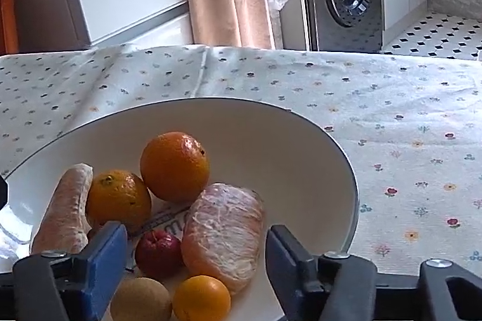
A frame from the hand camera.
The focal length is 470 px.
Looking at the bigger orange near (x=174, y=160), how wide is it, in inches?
1.6 inches or so.
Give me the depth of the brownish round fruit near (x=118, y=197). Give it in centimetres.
The depth is 25.4 centimetres.
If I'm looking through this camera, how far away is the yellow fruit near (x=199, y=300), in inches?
The camera is 7.6 inches from the yellow fruit near (x=199, y=300).
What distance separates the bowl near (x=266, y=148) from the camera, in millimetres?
Looks like 287 millimetres.
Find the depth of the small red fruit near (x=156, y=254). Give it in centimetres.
It's 22.9 centimetres away.
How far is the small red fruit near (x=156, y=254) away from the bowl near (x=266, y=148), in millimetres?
About 99 millimetres.
